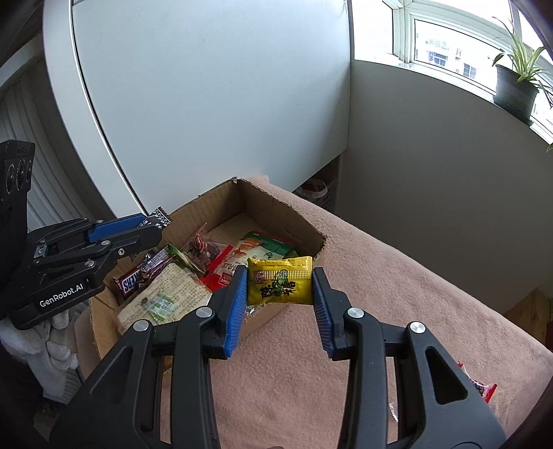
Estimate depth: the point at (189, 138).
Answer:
around 0.280 m
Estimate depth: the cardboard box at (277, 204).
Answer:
around 0.246 m
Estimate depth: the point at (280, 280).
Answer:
around 0.110 m
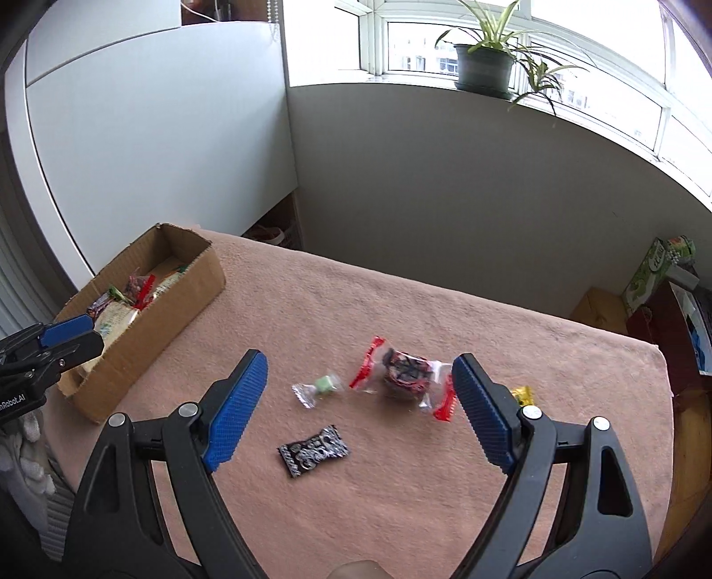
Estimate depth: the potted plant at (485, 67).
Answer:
around 0.408 m
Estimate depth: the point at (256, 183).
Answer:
around 0.633 m
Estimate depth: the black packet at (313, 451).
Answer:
around 0.178 m
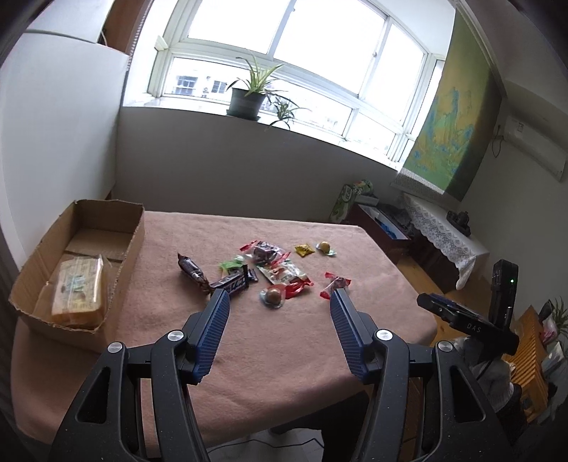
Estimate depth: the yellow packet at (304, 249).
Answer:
around 0.478 m
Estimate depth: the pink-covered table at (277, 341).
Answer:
around 0.278 m
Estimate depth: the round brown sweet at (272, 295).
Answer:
around 0.332 m
